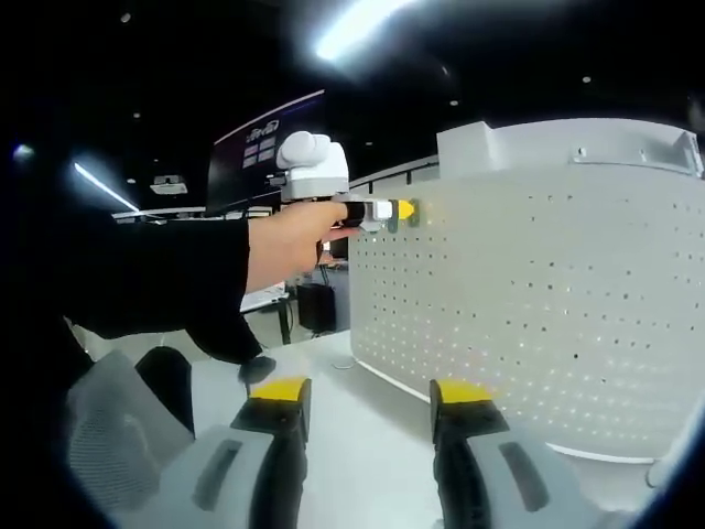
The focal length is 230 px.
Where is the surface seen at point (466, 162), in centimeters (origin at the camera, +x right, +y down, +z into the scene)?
(120.7, -131.5, 242.9)

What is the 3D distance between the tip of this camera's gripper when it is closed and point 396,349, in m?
0.31

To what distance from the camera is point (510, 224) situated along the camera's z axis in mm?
241

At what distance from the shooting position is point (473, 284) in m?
0.29

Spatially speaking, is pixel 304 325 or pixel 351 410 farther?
pixel 304 325

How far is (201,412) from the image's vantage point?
27.6 centimetres

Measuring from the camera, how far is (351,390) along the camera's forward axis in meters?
0.41

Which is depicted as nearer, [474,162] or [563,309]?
[563,309]

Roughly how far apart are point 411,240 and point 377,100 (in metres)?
2.77

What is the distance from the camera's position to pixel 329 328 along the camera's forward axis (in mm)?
2651

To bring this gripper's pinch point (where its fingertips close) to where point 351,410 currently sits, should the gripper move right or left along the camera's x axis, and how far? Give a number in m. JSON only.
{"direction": "left", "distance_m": 0.037}

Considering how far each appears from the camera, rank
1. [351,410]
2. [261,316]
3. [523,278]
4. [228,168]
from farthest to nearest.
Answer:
[261,316] → [228,168] → [351,410] → [523,278]

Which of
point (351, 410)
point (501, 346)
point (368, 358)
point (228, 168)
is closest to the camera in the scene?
point (501, 346)

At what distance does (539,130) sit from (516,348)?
278.5cm

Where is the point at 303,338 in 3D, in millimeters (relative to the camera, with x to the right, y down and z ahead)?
(-713, 764, 2489)

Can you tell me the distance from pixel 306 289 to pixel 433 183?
2.44 meters

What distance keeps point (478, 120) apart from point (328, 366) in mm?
3047

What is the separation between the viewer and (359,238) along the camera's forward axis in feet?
1.56

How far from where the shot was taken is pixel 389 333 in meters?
0.43

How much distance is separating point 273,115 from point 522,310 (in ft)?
2.83

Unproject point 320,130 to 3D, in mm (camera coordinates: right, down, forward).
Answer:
(-133, -398, 566)

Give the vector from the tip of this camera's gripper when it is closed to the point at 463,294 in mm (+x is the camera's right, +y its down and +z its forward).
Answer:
(122, -23, 175)

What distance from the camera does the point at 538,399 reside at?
20.9cm

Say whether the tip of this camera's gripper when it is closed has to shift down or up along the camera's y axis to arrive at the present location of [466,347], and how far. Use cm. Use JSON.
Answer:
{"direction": "down", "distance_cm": 5.5}

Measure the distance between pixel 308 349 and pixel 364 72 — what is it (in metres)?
2.58

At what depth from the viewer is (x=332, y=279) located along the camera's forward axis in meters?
2.71

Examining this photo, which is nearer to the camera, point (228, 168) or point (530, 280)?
point (530, 280)
